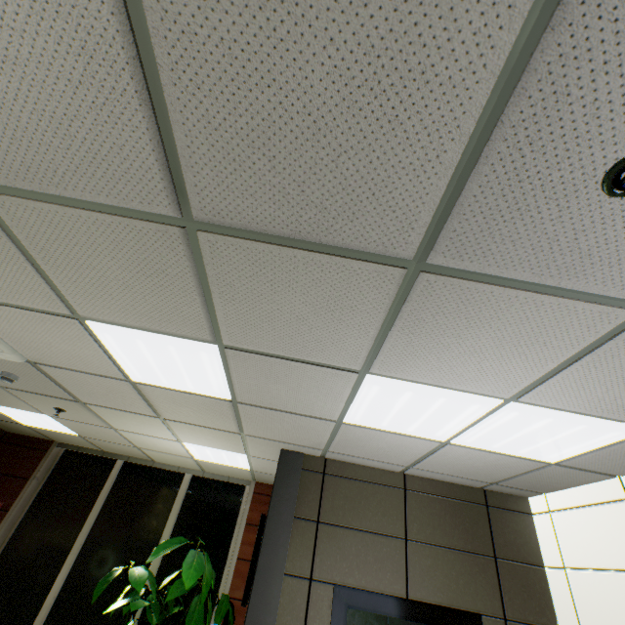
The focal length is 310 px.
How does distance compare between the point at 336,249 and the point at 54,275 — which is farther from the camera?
the point at 54,275

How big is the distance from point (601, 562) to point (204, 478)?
5.90 m

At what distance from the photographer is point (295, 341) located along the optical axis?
1.96 metres

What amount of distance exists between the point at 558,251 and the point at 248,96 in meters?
1.22

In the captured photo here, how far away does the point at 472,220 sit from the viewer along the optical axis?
114 centimetres

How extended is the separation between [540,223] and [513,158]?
286 millimetres

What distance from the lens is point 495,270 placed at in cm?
130

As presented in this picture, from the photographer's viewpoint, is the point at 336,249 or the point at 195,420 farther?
the point at 195,420

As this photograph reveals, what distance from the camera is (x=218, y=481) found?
6.17 m

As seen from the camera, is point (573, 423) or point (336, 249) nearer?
point (336, 249)

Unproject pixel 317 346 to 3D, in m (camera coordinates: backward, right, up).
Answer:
(-1.96, 0.03, -0.21)

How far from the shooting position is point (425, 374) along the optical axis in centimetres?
202

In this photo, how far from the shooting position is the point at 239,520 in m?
5.81

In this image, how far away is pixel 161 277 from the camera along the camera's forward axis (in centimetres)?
168

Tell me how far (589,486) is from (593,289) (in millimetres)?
3053

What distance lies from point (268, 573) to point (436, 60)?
13.6 feet

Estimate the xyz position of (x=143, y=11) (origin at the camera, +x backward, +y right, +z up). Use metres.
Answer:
(-0.84, -0.45, 0.81)

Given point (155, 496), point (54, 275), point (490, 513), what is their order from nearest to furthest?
point (54, 275)
point (490, 513)
point (155, 496)

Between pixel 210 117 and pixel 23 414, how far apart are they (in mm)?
5961

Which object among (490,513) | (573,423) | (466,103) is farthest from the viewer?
(490,513)

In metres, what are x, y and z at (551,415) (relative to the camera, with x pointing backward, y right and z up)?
(-2.17, 1.66, -0.72)

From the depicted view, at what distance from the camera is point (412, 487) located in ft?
12.5

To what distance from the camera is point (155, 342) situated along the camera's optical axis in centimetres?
227
